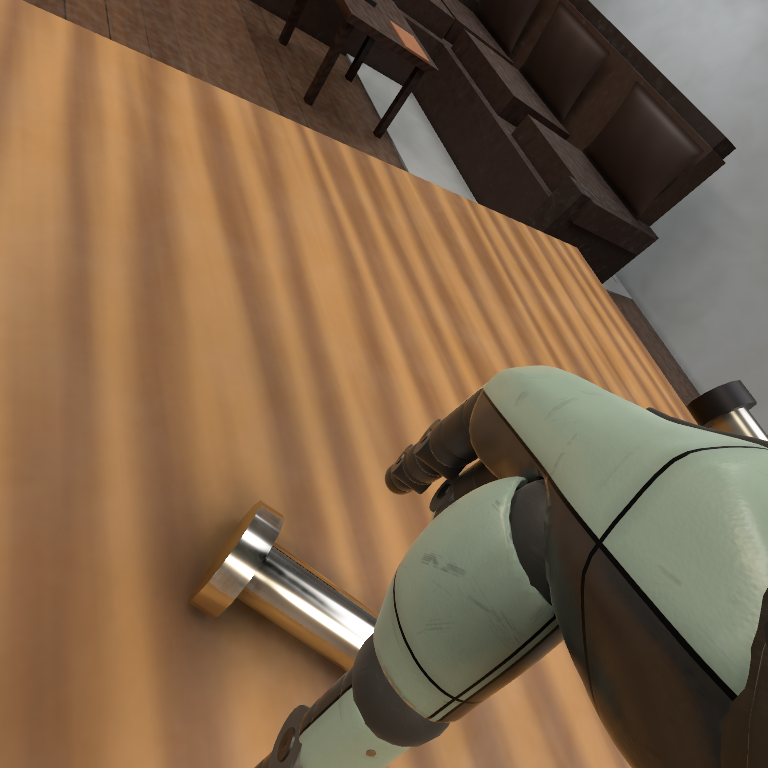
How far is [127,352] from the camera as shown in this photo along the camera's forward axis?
0.232 meters

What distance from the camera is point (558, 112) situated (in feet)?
11.528

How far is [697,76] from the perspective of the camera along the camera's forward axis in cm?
380.1

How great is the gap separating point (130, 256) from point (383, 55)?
3787mm

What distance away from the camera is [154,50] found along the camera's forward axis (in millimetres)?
1991

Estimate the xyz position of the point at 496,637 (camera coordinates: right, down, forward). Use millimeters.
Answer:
(19, 42, 84)

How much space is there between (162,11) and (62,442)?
8.963 feet

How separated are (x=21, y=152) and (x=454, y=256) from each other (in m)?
0.351

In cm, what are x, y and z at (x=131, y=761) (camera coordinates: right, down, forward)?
(-7.7, 11.5, 15.5)

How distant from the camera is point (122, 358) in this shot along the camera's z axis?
229 millimetres

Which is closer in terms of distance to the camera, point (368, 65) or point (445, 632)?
point (445, 632)

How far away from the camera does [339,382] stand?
0.303 metres

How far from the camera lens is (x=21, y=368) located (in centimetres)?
20.1

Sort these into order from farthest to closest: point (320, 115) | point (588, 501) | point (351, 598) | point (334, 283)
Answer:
point (320, 115) → point (334, 283) → point (351, 598) → point (588, 501)

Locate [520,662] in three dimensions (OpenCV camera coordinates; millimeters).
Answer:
(23, 47, 87)

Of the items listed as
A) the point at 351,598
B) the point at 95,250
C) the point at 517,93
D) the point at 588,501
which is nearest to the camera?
the point at 588,501

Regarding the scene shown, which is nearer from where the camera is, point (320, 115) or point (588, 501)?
point (588, 501)

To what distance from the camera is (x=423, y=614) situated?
0.295 feet

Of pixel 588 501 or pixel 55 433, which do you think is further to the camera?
pixel 55 433

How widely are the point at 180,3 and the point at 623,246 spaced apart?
105.19 inches

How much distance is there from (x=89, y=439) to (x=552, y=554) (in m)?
0.189

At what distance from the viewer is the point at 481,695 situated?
9.1cm

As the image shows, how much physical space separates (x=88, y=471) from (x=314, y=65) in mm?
3294
